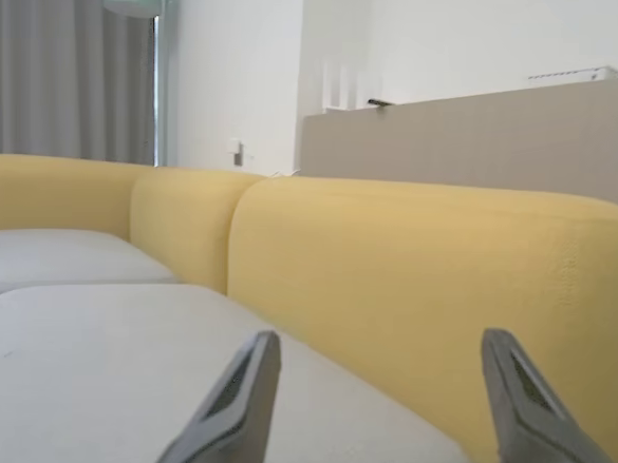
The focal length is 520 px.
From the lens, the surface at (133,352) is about 83.0 centimeters away.
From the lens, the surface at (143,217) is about 232.6 centimeters away.
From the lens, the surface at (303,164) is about 183.3 centimeters away.
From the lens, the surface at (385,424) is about 65.6 centimeters away.
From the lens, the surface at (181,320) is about 105.4 centimeters away.
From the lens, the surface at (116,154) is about 338.8 centimeters away.
